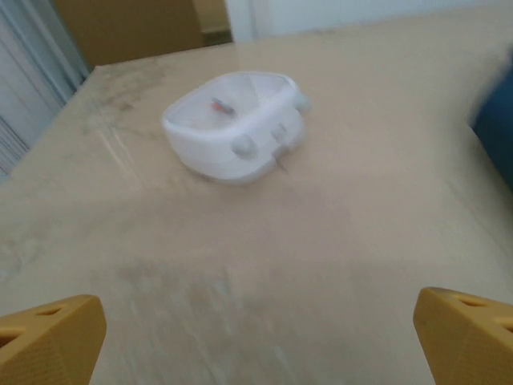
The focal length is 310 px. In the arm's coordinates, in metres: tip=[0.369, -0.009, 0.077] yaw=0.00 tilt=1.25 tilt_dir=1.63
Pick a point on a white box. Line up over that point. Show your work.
White box: at (234, 123)
Going straight down, the gripper lands at: (282, 371)
Gap right in the image ≈ -0.017 m
Gap up in the image ≈ 0.131 m
Image right, in the arm's axes = (cos(yaw), sin(yaw)) = (cos(0.00), sin(0.00)) = (1.000, 0.000)
Image up, in the arm's axes = (-sin(yaw), cos(yaw)) = (0.000, 1.000)
Move = gap right * image right + gap up * image up = -0.017 * (1.000, 0.000) + 0.131 * (0.000, 1.000) = (-0.017, 0.131) m
Target = tip + move = (0.369, -0.009) + (-0.017, 0.131) = (0.352, 0.122) m
Length of the move = sqrt((-0.017)^2 + 0.131^2) = 0.132 m
Lined up before the move (within 0.02 m)? 0.132 >= 0.02, so no
